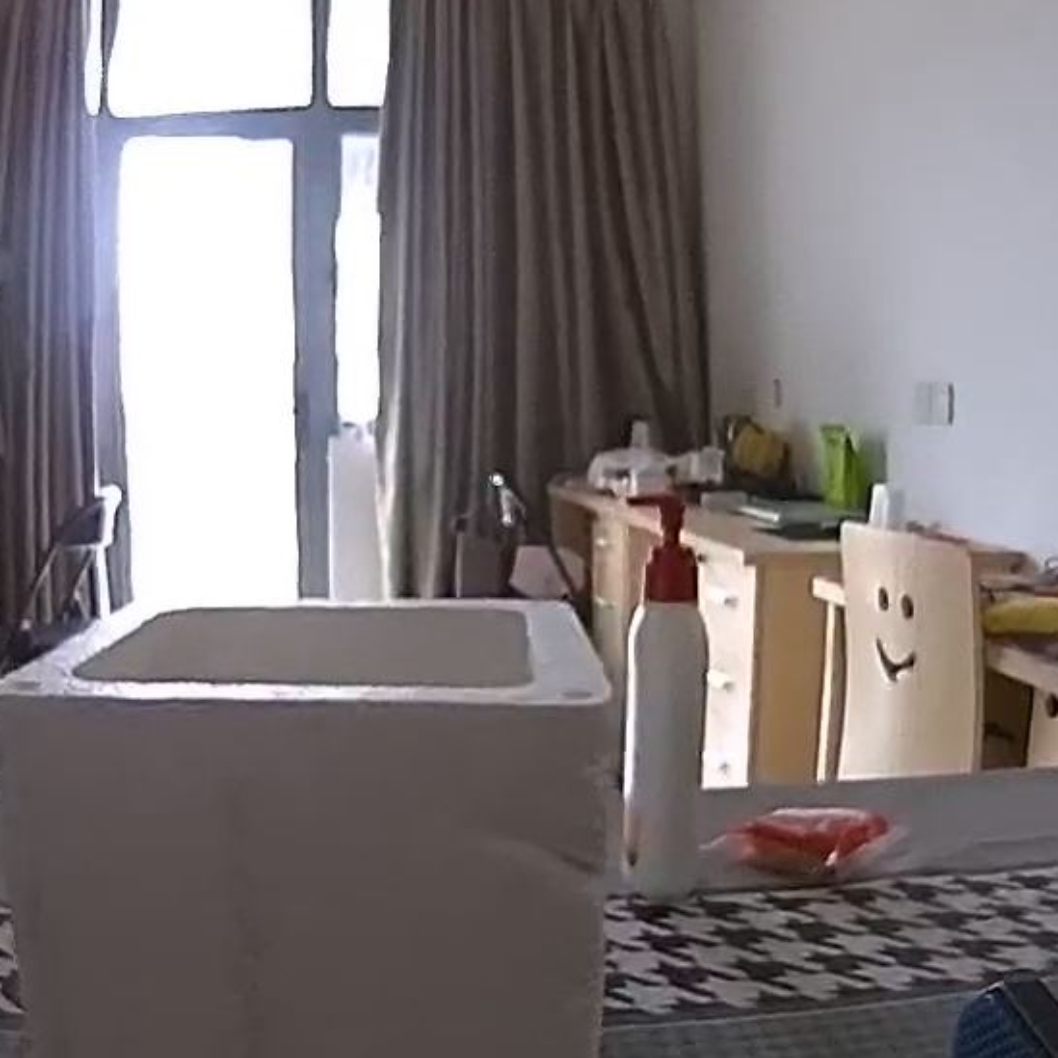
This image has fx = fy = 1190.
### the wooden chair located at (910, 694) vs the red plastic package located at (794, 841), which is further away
the wooden chair

